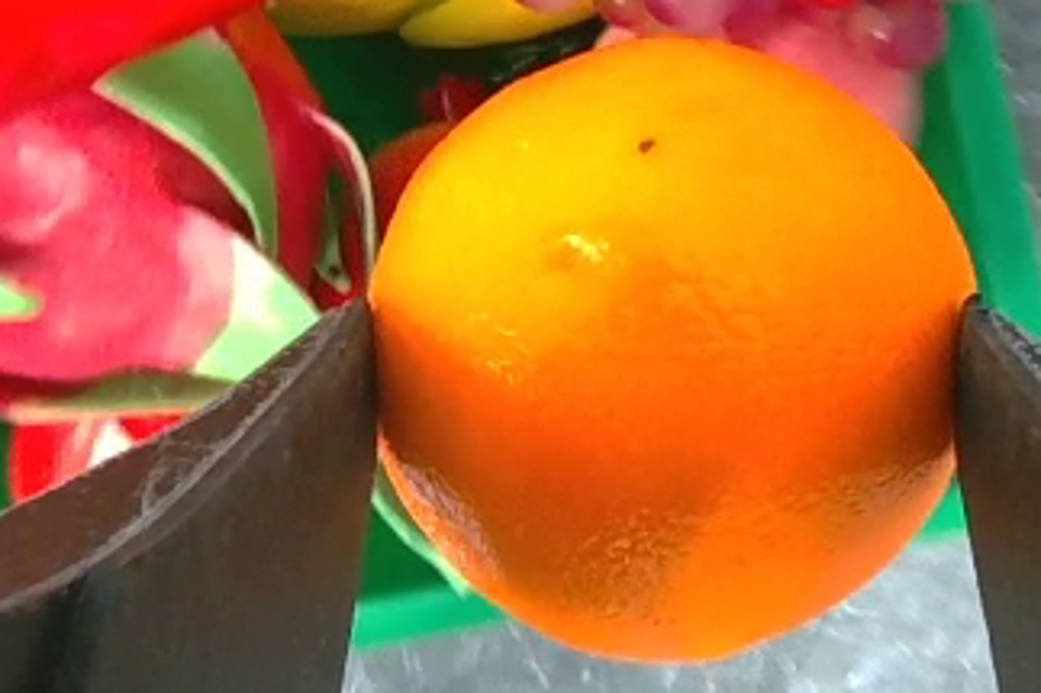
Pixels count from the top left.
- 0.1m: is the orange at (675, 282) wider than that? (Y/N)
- N
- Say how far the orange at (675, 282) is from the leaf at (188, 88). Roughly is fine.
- 0.11m
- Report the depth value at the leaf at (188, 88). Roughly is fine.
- 0.20m
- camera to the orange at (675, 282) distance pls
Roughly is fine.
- 0.13m
